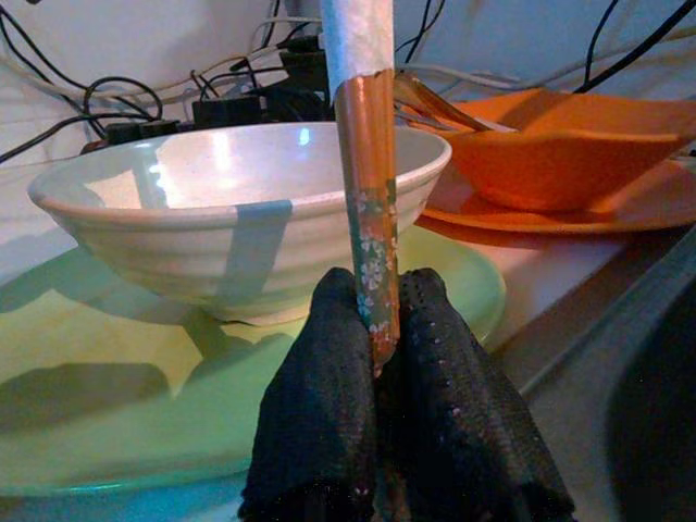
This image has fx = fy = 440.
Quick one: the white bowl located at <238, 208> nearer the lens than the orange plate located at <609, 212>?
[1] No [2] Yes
[2]
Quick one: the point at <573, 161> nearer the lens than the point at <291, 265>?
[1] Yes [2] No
[2]
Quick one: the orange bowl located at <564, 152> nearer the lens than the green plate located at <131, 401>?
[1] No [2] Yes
[1]
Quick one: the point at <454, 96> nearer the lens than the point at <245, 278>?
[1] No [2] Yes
[1]
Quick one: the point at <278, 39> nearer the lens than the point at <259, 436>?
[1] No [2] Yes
[1]
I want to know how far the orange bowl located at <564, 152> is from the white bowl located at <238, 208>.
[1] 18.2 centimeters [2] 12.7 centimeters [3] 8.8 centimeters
[1]
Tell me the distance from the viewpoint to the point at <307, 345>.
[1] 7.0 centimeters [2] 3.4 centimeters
[1]
